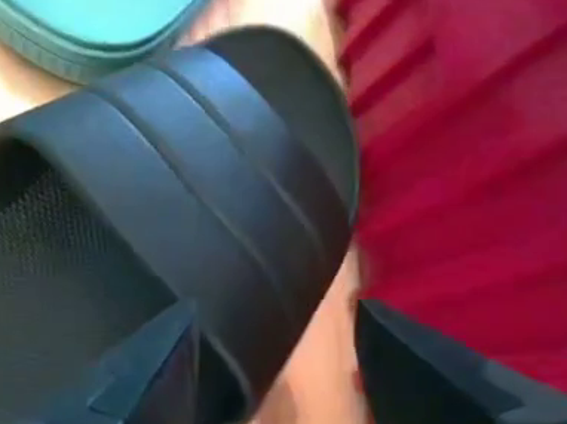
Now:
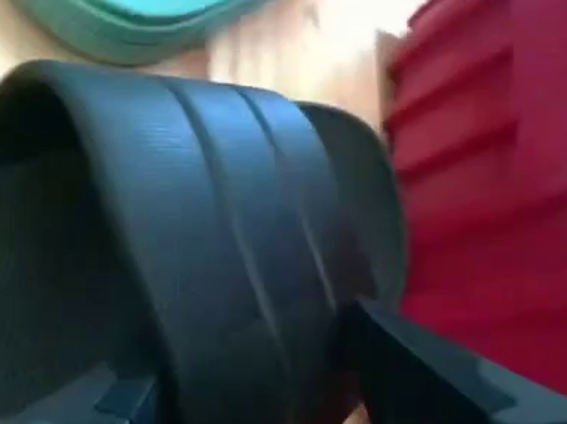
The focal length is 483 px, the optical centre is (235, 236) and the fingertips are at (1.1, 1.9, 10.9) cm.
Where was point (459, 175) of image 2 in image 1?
[410, 85]
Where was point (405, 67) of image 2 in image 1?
[350, 2]
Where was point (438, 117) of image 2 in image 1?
[385, 38]
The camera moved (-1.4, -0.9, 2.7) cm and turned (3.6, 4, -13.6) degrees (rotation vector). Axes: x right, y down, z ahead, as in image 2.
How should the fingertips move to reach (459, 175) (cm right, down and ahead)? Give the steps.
Same point in image 1: (410, 85)
Lens distortion: small
Corrected for the turn = (410, 85) rotated by (-3.6, -4, 13.6) degrees = (396, 160)
Shift in x = 396 - 459 = -63 px
Pixels from centre = 396 - 235 = 161 px
Depth = (focal length * move right - pixels from centre * move ahead) / shift = (483 * (-1.4) - 161 * 2.7) / (-63) = (-676.2 - 434.7) / (-63) = -1110.9 / (-63) = 17.6 cm
Right of the camera = (x - centre x) * depth / focal length = (459 - 235) * 17.6 / 483 = 8.2 cm
Down from the camera = (y - centre y) * depth / focal length = (175 - 236) * 17.6 / 483 = -2.2 cm
From the fingertips = (right, down, depth) - fingertips = (8.2, -2.2, 17.6) - (1.1, 1.9, 10.9) = (7.1, -4.1, 6.7) cm
Would closing now pinch that exact spot? no
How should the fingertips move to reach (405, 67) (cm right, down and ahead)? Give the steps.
Same point in image 1: (350, 2)
Lens distortion: small
Corrected for the turn = (350, 2) rotated by (-3.6, -4, 13.6) degrees = (359, 70)
Shift in x = 359 - 405 = -46 px
Pixels from centre = 359 - 235 = 124 px
Depth = (focal length * move right - pixels from centre * move ahead) / shift = (483 * (-1.4) - 124 * 2.7) / (-46) = (-676.2 - 334.8) / (-46) = -1011 / (-46) = 22.0 cm
Right of the camera = (x - centre x) * depth / focal length = (405 - 235) * 22.0 / 483 = 7.7 cm
Down from the camera = (y - centre y) * depth / focal length = (67 - 236) * 22.0 / 483 = -7.7 cm
From the fingertips = (right, down, depth) - fingertips = (7.7, -7.7, 22.0) - (1.1, 1.9, 10.9) = (6.6, -9.6, 11.1) cm
Would closing now pinch that exact spot? no
